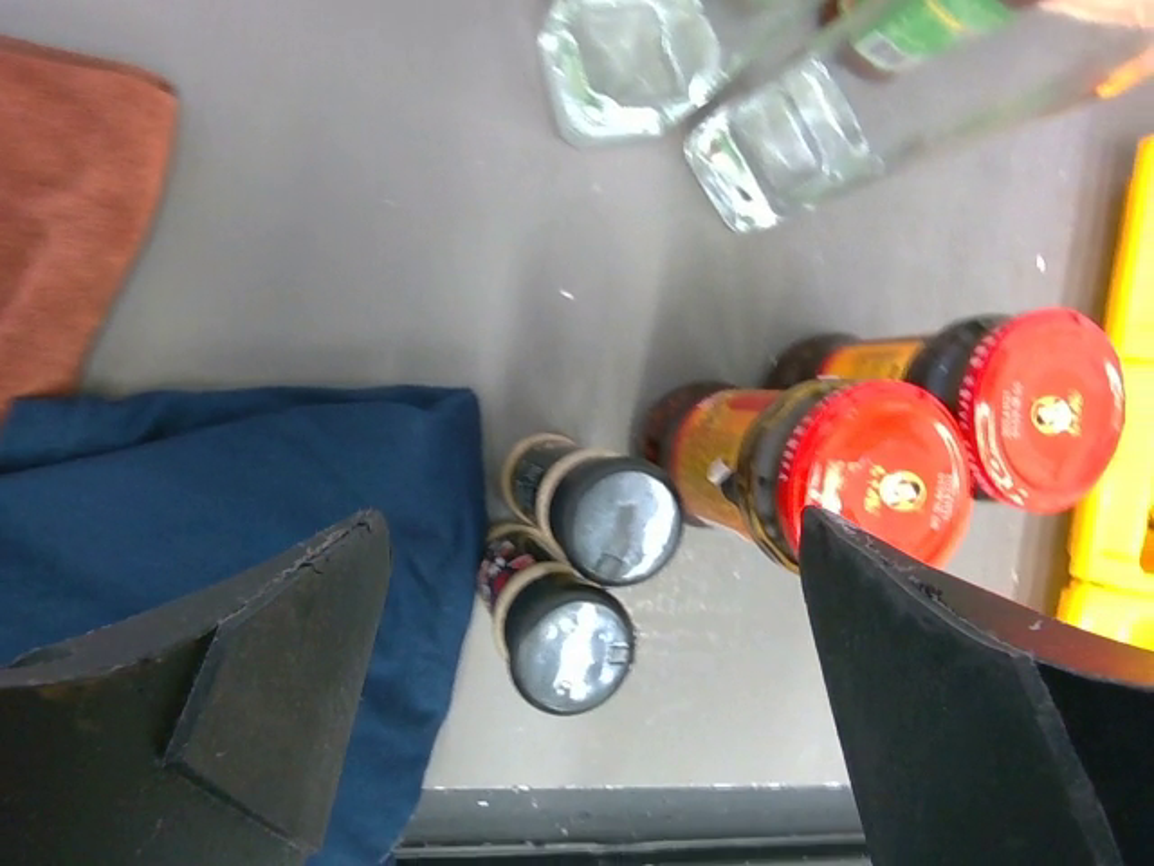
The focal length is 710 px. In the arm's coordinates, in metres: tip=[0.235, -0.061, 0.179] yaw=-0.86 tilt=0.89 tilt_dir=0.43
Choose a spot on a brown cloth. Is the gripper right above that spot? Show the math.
Brown cloth: pixel (85, 121)
Where the gripper would land: (481, 473)
Gap right in the picture ≈ -0.136 m
Gap up in the picture ≈ 0.126 m
Picture right, in the arm's axes = (cos(yaw), sin(yaw)) = (cos(-0.86), sin(-0.86)) = (0.652, -0.758)
Picture up, in the arm's axes = (-sin(yaw), cos(yaw)) = (0.758, 0.652)
Move = gap right × picture right + gap up × picture up = -0.136 × (0.652, -0.758) + 0.126 × (0.758, 0.652) = (0.007, 0.185) m
New position = tip + move = (0.235, -0.061) + (0.007, 0.185) = (0.242, 0.124) m
Distance to move = √(0.007² + 0.185²) = 0.185 m
Lined up (within 0.02 m)? 0.185 ≥ 0.02, so no
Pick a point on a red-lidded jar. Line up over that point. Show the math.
Red-lidded jar: pixel (1032, 388)
Where the gripper would land: (481, 473)
Gap right in the picture ≈ 0.157 m
Gap up in the picture ≈ 0.030 m
Picture right, in the arm's axes = (cos(yaw), sin(yaw)) = (cos(-0.86), sin(-0.86)) = (0.652, -0.758)
Picture up, in the arm's axes = (-sin(yaw), cos(yaw)) = (0.758, 0.652)
Move = gap right × picture right + gap up × picture up = 0.157 × (0.652, -0.758) + 0.030 × (0.758, 0.652) = (0.125, -0.099) m
New position = tip + move = (0.235, -0.061) + (0.125, -0.099) = (0.360, -0.160) m
Distance to move = √(0.125² + (-0.099)²) = 0.159 m
Lined up to begin with (within 0.02 m)? 0.159 ≥ 0.02, so no
